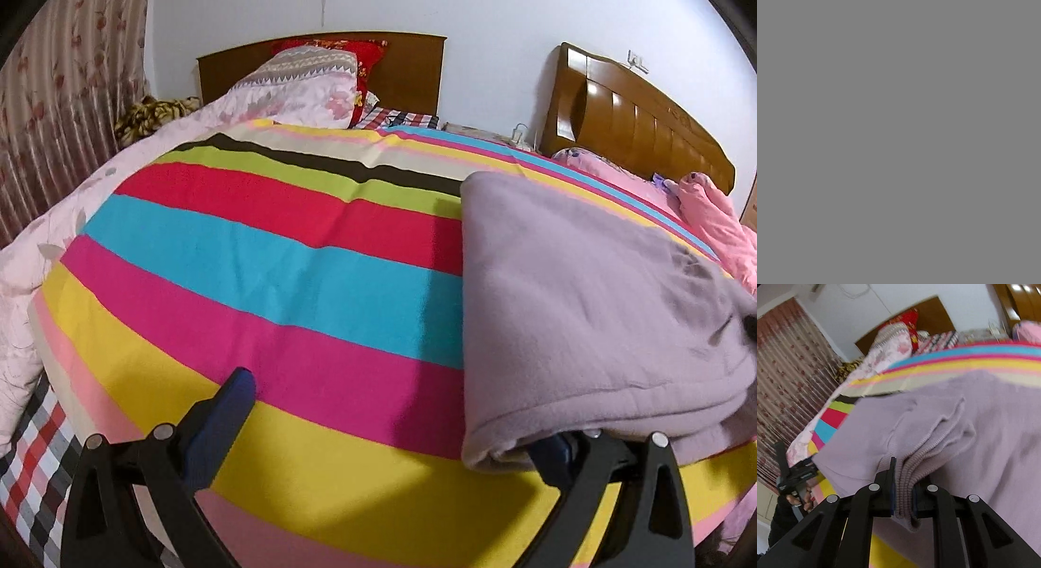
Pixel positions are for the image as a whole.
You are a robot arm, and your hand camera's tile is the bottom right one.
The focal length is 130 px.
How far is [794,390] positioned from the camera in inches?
61.52

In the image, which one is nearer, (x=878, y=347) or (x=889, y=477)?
(x=889, y=477)

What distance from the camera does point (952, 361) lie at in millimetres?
312

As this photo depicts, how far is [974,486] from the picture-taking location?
0.107m

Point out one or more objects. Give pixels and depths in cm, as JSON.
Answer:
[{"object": "spread lilac cloth", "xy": [1010, 437], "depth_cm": 11.3}]

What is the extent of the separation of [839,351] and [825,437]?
7.862ft

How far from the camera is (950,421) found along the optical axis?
0.449 feet

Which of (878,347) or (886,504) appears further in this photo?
(878,347)

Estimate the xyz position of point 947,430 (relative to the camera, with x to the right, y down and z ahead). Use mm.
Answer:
(49, 4, 129)

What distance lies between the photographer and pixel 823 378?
190.6cm

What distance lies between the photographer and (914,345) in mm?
1086

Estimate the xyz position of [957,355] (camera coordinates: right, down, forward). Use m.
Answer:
(0.165, -0.201, 0.321)

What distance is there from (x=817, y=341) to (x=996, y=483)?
273.5cm

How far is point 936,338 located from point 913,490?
146.2 centimetres

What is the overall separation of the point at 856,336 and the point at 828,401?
1.283m

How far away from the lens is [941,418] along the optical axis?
13.8cm

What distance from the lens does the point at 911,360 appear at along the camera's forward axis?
0.474 meters

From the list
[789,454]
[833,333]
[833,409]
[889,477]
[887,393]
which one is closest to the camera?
[889,477]
